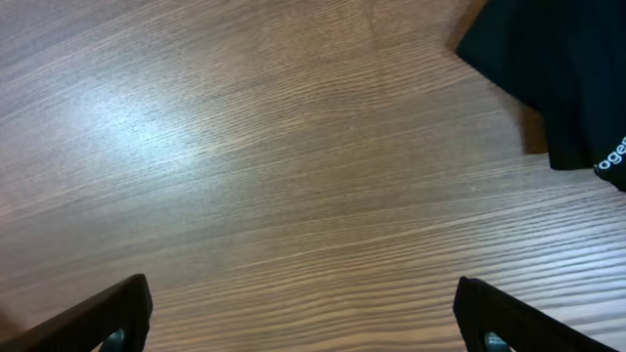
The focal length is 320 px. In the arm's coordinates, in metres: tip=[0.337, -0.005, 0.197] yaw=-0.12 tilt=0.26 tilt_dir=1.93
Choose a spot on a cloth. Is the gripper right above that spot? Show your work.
Cloth: at (544, 45)
Spot straight below the gripper: (338, 168)
Gap right in the picture ≈ 0.143 m
Gap up in the picture ≈ 0.100 m
Picture right, in the arm's axes = (cos(yaw), sin(yaw)) = (cos(-0.12), sin(-0.12)) = (0.993, -0.120)
Picture up, in the arm's axes = (-sin(yaw), cos(yaw)) = (0.120, 0.993)
Move = gap right × picture right + gap up × picture up = 0.143 × (0.993, -0.120) + 0.100 × (0.120, 0.993) = (0.154, 0.082) m
Target = tip + move = (0.337, -0.005) + (0.154, 0.082) = (0.491, 0.077) m
Length of the move = √(0.154² + 0.082²) = 0.174 m
Lined up (within 0.02 m)? 0.174 ≥ 0.02, so no
